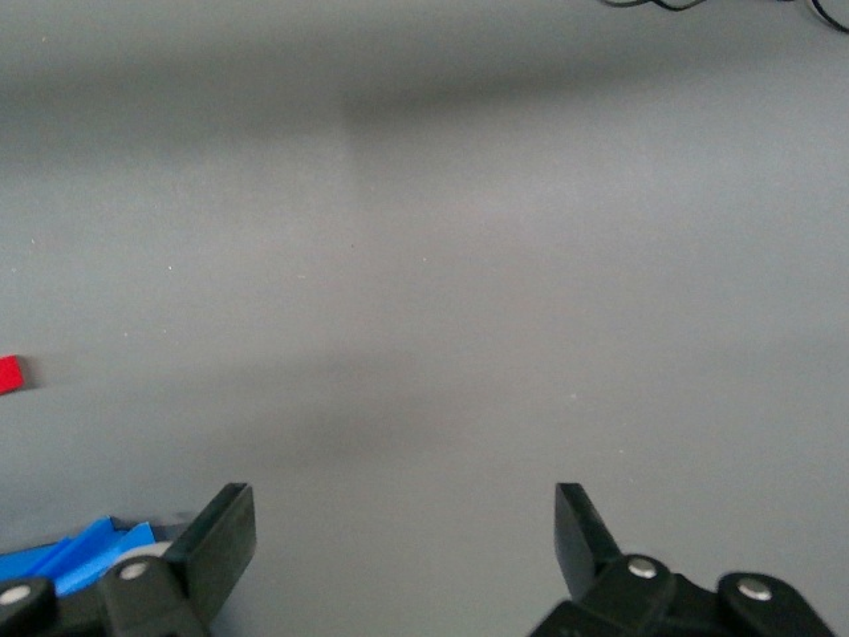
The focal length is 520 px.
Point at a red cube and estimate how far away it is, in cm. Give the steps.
Pixel: (9, 376)
Opposite edges: (11, 356), (11, 392)
Size in the image = 392 - 356 = 36 px
Real size ≈ 4.0 cm
Distance = focal length * real size / size in the image = 520 * 4.0 / 36 = 57.8 cm
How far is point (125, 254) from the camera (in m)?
0.542
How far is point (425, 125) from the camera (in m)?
0.512
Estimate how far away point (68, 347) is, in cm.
56.4
